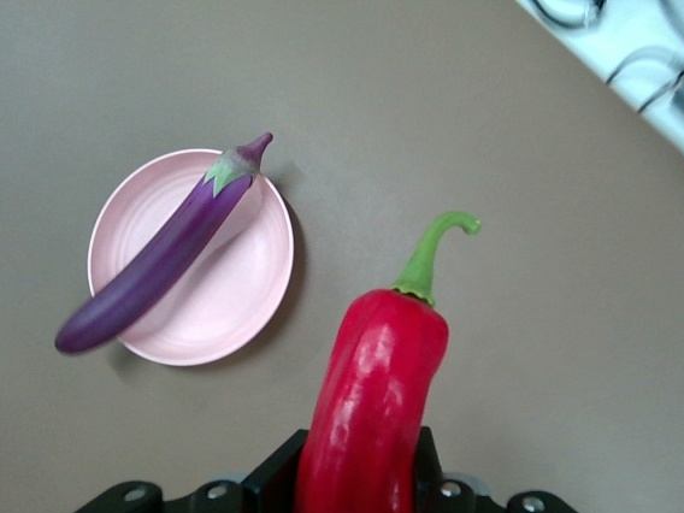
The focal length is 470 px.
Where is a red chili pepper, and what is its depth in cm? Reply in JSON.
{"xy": [371, 422], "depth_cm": 12.3}
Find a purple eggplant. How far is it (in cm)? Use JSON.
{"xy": [158, 269], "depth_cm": 38.6}
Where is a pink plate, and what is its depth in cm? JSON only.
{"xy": [230, 318], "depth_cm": 42.3}
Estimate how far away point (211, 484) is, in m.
0.116
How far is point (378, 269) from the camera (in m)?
0.420
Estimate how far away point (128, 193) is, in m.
0.434
